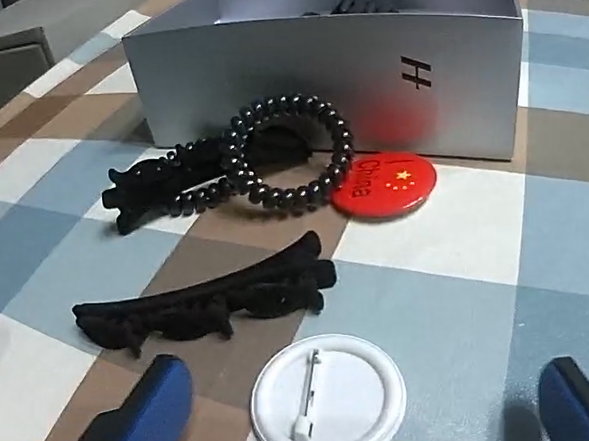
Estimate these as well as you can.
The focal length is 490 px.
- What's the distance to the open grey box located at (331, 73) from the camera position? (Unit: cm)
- around 19.7 centimeters
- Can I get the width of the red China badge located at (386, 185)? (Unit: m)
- around 0.038 meters
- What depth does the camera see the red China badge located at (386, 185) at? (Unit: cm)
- around 18.9 centimeters
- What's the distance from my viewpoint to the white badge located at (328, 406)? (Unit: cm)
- around 12.6 centimeters
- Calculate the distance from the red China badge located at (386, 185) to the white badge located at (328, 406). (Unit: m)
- around 0.092 meters
